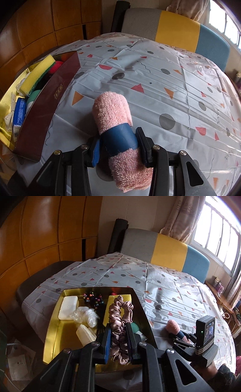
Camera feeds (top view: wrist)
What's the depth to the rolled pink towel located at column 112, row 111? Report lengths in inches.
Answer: 3.9 inches
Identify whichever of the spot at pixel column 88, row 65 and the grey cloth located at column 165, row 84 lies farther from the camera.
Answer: the spot at pixel column 88, row 65
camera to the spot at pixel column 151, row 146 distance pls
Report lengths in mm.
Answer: 80 millimeters
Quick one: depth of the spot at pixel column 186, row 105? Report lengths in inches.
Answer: 6.4 inches
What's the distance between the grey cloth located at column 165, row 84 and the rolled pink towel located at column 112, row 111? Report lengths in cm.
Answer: 16.4 centimeters
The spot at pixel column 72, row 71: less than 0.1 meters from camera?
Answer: no
